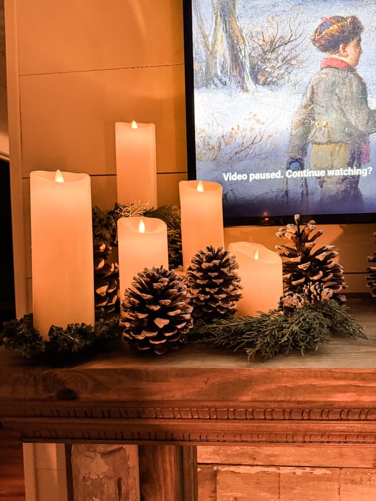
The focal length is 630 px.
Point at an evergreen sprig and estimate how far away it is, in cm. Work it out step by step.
Position in the image: (280, 329)
Opposite edges: (191, 335), (358, 322)
Apparent span = sqrt((358 - 191)^2 + (335 - 322)^2) = 168 px
True span: about 20.2 cm
Distance from the camera = focal length * true span / apparent span = 630 * 20.2 / 168 = 75.8 cm
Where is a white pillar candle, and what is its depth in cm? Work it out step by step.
Position in the image: (61, 249)
Opposite edges: (59, 171), (64, 327)
Apparent span = sqrt((64 - 59)^2 + (327 - 171)^2) = 156 px
True span: about 18.9 cm
Distance from the camera = focal length * true span / apparent span = 630 * 18.9 / 156 = 76.3 cm
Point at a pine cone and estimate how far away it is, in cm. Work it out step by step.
Position in the image: (156, 310)
Opposite edges: (156, 353), (157, 268)
Apparent span = sqrt((157 - 156)^2 + (353 - 268)^2) = 85 px
True span: about 10.1 cm
Distance from the camera = focal length * true span / apparent span = 630 * 10.1 / 85 = 74.9 cm
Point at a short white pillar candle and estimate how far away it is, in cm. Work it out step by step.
Position in the image: (200, 217)
Opposite edges: (185, 268), (202, 181)
Apparent span = sqrt((202 - 185)^2 + (268 - 181)^2) = 89 px
True span: about 12.7 cm
Distance from the camera = focal length * true span / apparent span = 630 * 12.7 / 89 = 89.9 cm
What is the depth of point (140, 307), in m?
0.741
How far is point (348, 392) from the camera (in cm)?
70.3
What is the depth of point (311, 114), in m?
1.021
